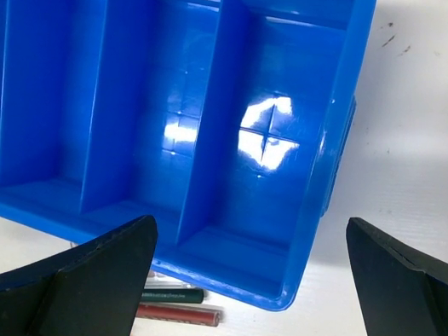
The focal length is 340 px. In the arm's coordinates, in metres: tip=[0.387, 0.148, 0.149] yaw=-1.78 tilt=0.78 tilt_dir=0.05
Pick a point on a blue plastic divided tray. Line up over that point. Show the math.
Blue plastic divided tray: at (186, 101)
Where the gripper would land: (295, 186)
Offset right in the image ≈ -0.092 m
Offset up in the image ≈ 0.069 m
Image right, in the arm's axes = (cos(yaw), sin(yaw)) = (cos(-1.78), sin(-1.78)) = (-0.208, -0.978)
Image up, in the arm's axes = (-sin(yaw), cos(yaw)) = (0.978, -0.208)
Move = offset right × image right + offset up × image up = -0.092 × (-0.208, -0.978) + 0.069 × (0.978, -0.208) = (0.087, 0.076) m
Goal = tip + move = (0.387, 0.148) + (0.087, 0.076) = (0.474, 0.224) m
Distance to move = √(0.087² + 0.076²) = 0.116 m
Lined up before the move (within 0.02 m)? 0.116 ≥ 0.02, so no
